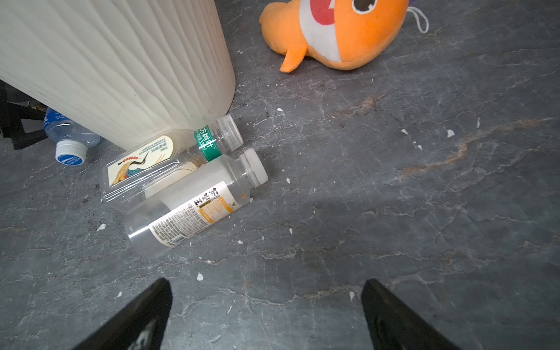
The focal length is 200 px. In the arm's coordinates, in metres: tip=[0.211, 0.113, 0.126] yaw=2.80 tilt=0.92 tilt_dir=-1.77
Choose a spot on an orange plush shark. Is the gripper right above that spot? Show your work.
Orange plush shark: pixel (341, 32)
Spot straight below the gripper: (286, 279)
Error right in the picture ~ 0.080 m
Error up in the picture ~ 0.237 m
Picture right, in the arm's axes = (cos(yaw), sin(yaw)) = (cos(2.80), sin(2.80)) = (-0.942, 0.335)
Picture up, in the arm's axes = (-sin(yaw), cos(yaw)) = (-0.335, -0.942)
Move = error right * picture right + error up * picture up = 0.080 * (-0.942, 0.335) + 0.237 * (-0.335, -0.942) = (-0.155, -0.196) m
Goal = tip + move = (0.211, 0.113) + (-0.155, -0.196) = (0.056, -0.083) m
Length of the move = sqrt((-0.155)**2 + (-0.196)**2) = 0.250 m
Lined up (within 0.02 m)? 0.250 >= 0.02, so no
